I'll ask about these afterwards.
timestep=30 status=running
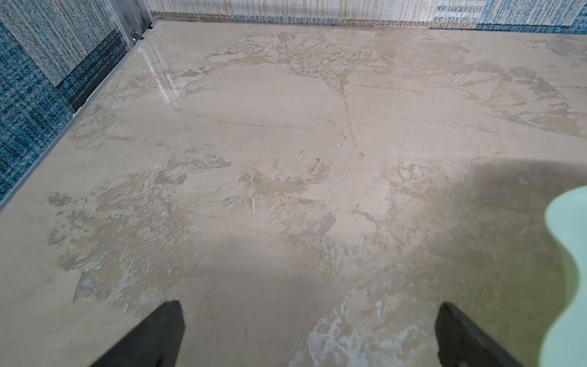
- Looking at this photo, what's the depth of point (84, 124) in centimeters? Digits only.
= 25.8
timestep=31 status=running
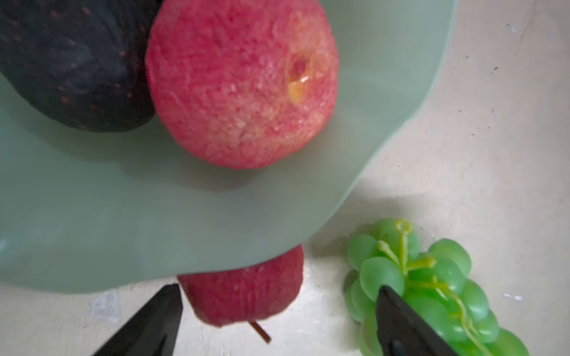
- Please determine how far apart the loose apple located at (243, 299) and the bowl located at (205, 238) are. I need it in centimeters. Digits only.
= 2.7
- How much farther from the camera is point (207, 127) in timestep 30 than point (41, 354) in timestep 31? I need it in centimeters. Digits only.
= 11.9
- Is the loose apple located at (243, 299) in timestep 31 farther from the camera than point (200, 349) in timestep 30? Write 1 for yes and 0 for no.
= 0
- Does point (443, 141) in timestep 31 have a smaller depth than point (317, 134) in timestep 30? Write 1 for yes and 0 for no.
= 1
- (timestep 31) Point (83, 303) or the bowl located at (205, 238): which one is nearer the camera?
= bowl located at (205, 238)
